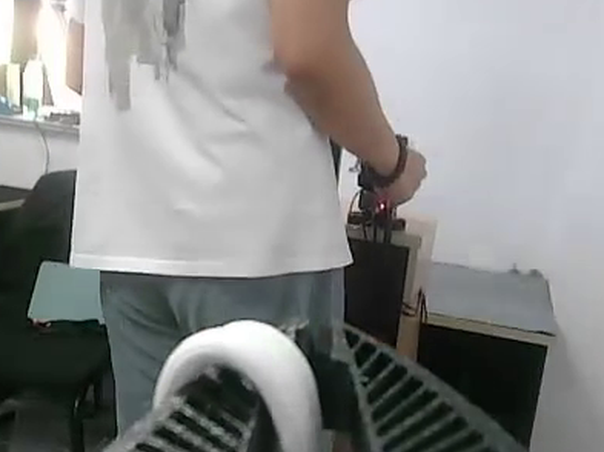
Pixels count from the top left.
Question: Is the pouch @ (246, 368) less than 0.2 m out from the lens? True or false?
Answer: True

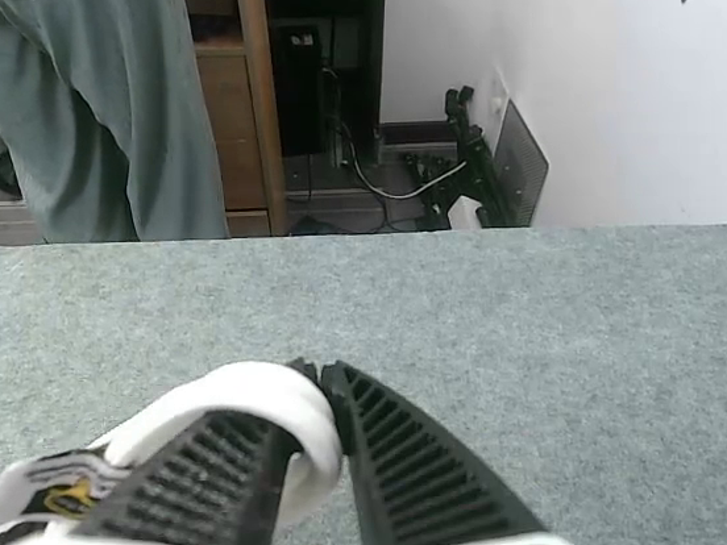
Question: Is the surface at (569, 398) less than 0.2 m out from the lens? True or false?
Answer: False

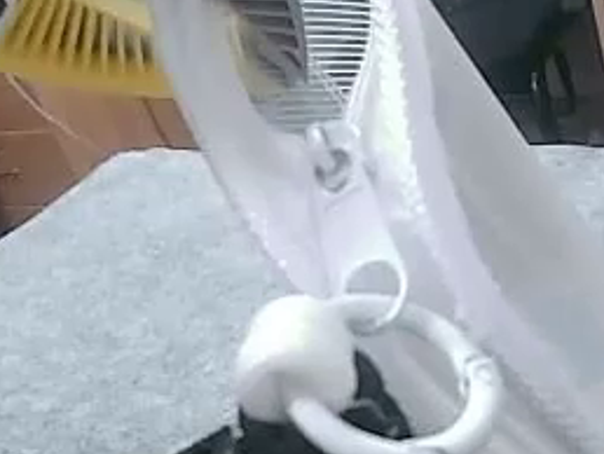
Question: Is the surface at (29, 434) less than 0.6 m out from the lens? True or false?
Answer: True

